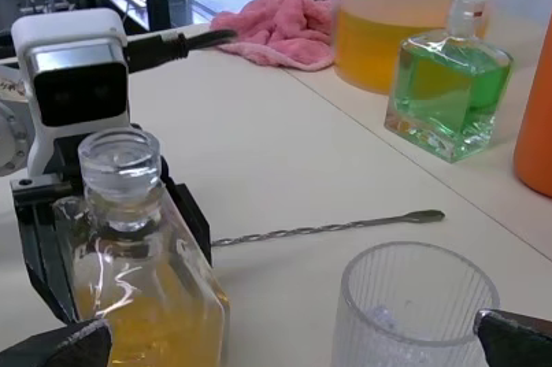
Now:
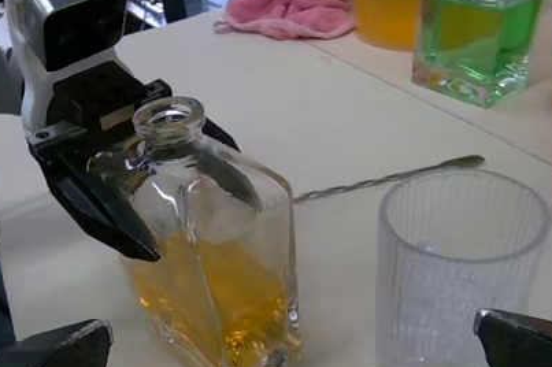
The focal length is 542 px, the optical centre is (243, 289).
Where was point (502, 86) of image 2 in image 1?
[467, 143]
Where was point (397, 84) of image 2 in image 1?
[370, 127]
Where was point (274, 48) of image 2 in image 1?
[254, 74]
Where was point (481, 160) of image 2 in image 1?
[442, 217]
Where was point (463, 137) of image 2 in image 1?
[427, 191]
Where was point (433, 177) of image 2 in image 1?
[395, 248]
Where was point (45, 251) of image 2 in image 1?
[6, 264]
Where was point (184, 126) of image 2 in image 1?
moved
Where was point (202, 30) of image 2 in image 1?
hidden
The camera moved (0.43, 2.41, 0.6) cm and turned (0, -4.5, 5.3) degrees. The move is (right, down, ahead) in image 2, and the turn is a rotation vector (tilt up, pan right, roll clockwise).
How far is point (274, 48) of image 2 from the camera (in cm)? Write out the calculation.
Match in image 1: (254, 74)
Lens distortion: small
With the camera's turn undone = (254, 74) rotated by (0, 4.5, -5.3) degrees = (277, 71)
Parallax in y = 71 - 48 = 23 px
Pixels from centre = 71 - 289 = -218 px
Depth = (focal length × move down - pixels from centre × move ahead) / parallax = (542 × 2.41 - (-218) × 0.6) / 23 = (1306.22 - (-130.8)) / 23 = 1437.02 / 23 = 62.5 cm
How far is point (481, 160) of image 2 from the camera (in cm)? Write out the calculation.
Match in image 1: (442, 217)
Lens distortion: small
With the camera's turn undone = (442, 217) rotated by (0, 4.5, -5.3) degrees = (484, 194)
Parallax in y = 194 - 160 = 34 px
Pixels from centre = 194 - 289 = -95 px
Depth = (focal length × move down - pixels from centre × move ahead) / parallax = (542 × 2.41 - (-95) × 0.6) / 34 = (1306.22 - (-57)) / 34 = 1363.22 / 34 = 40.1 cm
